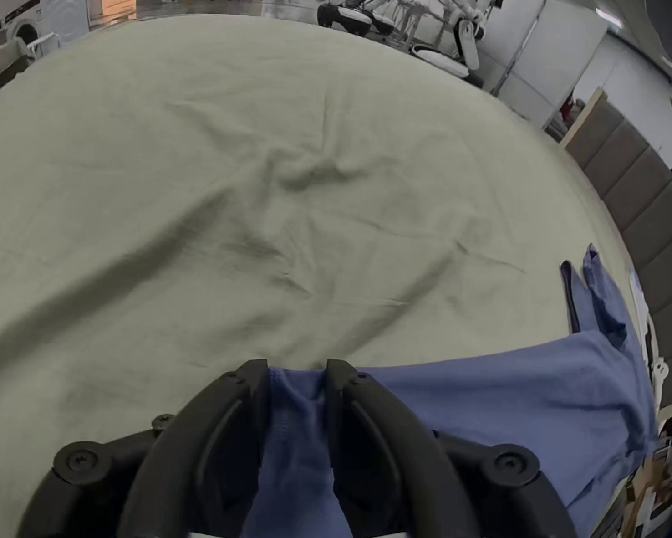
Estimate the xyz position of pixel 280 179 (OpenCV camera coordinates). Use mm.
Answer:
(-35, -57, 157)

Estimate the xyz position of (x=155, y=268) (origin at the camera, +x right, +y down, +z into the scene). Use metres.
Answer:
(-0.090, 0.001, 0.109)

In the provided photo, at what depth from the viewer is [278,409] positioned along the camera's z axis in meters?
0.091

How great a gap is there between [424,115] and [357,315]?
31.0 centimetres

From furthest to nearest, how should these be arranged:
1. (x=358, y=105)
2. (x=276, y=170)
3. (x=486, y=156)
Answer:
1. (x=486, y=156)
2. (x=358, y=105)
3. (x=276, y=170)

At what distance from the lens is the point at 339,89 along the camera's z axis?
0.881 ft

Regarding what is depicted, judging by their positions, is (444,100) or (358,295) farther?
(444,100)

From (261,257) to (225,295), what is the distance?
28 mm

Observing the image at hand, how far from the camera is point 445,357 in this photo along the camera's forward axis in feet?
0.449

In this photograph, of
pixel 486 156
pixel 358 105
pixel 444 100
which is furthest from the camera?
pixel 444 100

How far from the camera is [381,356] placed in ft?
0.415

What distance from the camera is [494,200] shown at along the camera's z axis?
0.800 feet

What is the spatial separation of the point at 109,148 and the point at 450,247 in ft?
0.901

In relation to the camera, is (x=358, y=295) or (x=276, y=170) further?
(x=276, y=170)

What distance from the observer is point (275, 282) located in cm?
12.8

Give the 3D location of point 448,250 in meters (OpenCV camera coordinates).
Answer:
(0.082, -0.012, 0.177)

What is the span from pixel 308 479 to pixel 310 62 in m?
0.457

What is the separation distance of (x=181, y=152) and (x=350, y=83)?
259 mm

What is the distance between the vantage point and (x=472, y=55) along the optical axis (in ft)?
5.286

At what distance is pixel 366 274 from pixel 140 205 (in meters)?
0.138

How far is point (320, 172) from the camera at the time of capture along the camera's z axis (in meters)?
0.173

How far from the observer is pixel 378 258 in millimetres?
152

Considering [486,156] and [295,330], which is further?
[486,156]
